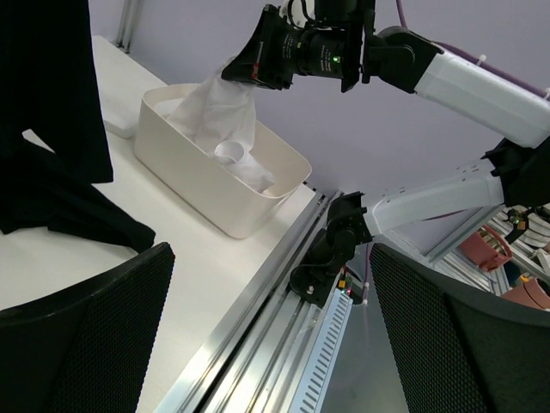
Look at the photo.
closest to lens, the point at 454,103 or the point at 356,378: The point at 454,103
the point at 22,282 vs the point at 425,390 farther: The point at 22,282
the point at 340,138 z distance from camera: 835 millimetres
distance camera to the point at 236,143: 573 millimetres
